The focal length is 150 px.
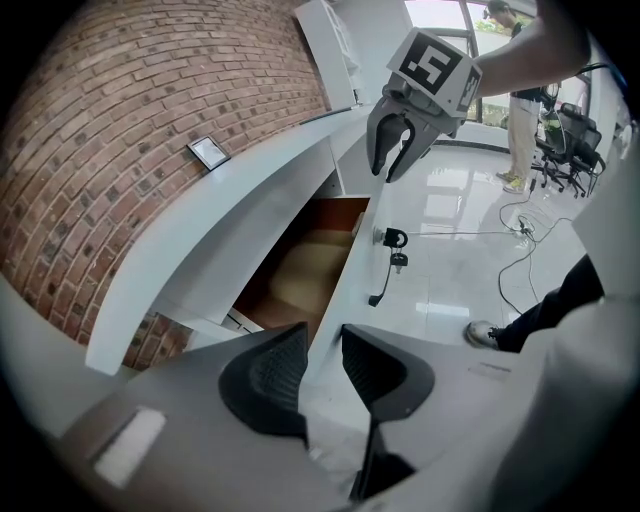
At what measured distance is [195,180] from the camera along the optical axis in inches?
17.20

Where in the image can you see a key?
(393, 240)

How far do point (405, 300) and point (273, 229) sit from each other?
28.16 inches

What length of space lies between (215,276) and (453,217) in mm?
1274

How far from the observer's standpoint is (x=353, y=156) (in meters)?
0.675

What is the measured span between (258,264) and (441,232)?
3.488 feet

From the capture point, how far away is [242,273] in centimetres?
13.6

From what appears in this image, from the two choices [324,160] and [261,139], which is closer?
[324,160]

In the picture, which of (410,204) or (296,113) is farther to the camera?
(410,204)

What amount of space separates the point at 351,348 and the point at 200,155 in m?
0.709

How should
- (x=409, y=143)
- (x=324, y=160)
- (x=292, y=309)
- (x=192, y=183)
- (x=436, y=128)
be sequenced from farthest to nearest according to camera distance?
(x=192, y=183) > (x=292, y=309) > (x=324, y=160) > (x=409, y=143) > (x=436, y=128)

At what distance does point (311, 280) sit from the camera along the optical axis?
317mm

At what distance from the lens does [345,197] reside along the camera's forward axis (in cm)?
31.6

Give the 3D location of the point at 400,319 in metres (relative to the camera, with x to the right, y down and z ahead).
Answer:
(0.348, 0.311, 0.611)

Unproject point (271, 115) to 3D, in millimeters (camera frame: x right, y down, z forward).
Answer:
(-307, -792, 671)

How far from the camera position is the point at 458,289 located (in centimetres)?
58.4

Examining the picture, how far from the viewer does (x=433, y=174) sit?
1239mm

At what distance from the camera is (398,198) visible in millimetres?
1141
